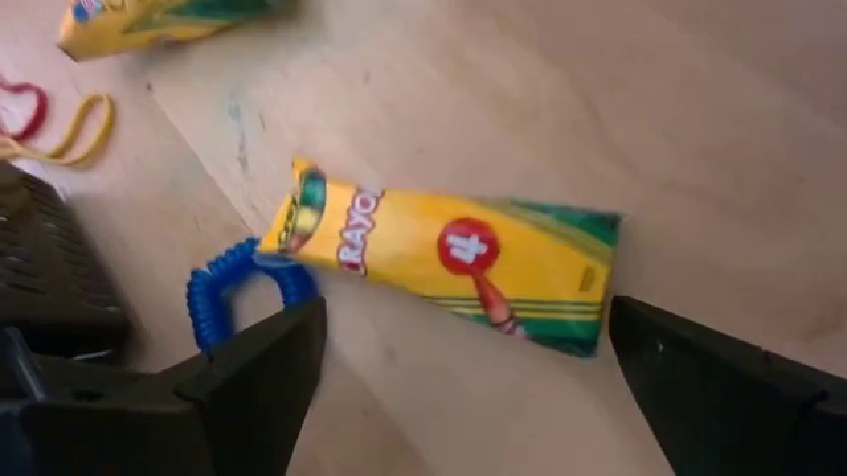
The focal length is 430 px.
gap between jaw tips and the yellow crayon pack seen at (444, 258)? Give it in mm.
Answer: That's about 16 mm.
